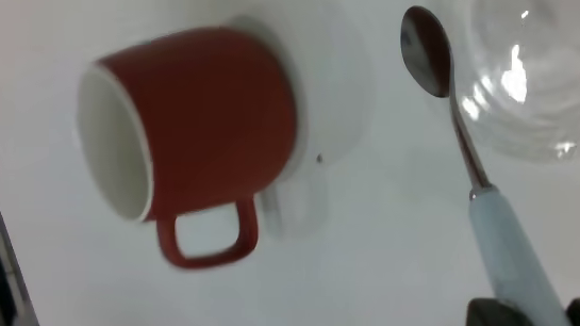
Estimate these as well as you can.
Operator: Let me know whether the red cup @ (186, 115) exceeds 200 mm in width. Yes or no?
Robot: no
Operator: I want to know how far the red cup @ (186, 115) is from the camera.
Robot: 287 mm
